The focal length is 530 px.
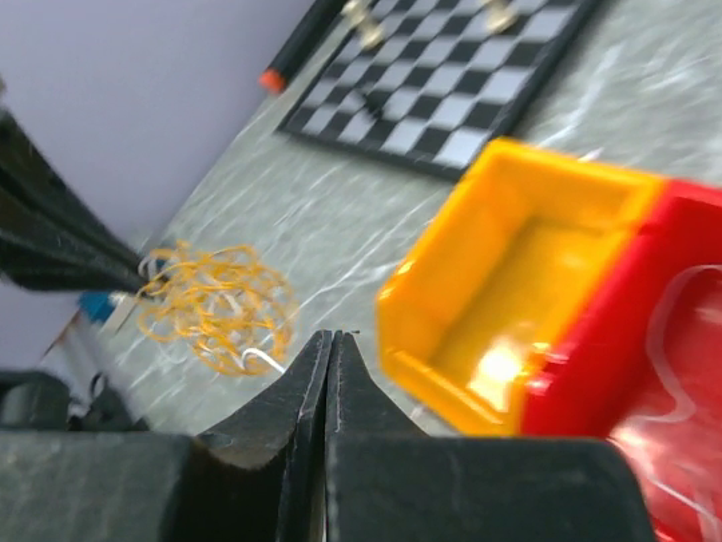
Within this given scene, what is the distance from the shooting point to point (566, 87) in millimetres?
463

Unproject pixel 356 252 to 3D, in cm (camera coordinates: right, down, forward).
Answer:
(-0.5, -1.8, 50.4)

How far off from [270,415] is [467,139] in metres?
0.421

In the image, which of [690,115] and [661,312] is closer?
[661,312]

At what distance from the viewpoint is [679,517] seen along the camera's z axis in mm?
270

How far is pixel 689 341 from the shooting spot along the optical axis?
1.008 feet

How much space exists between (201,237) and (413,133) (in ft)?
1.039

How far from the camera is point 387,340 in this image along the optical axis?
0.367 meters

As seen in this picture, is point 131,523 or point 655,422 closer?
point 131,523

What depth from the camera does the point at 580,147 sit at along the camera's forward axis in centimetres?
42.3

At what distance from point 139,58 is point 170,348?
38.6cm

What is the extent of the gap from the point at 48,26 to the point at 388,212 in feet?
1.546

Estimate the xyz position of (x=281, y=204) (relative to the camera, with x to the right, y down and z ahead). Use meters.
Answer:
(-0.093, -0.078, 0.611)

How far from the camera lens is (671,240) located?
0.952 ft

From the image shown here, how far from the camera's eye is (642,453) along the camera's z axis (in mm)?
293

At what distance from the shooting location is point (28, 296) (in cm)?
70.6

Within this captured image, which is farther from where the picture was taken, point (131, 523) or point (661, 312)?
point (661, 312)

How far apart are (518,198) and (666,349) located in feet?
0.476

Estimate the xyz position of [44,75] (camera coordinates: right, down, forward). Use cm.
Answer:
(-38.2, -23.6, 62.5)

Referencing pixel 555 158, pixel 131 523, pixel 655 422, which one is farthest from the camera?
pixel 555 158

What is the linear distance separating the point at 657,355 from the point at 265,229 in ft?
1.377

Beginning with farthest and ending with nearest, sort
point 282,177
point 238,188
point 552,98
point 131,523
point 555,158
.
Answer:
1. point 238,188
2. point 282,177
3. point 552,98
4. point 555,158
5. point 131,523

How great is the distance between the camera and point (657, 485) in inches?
11.11
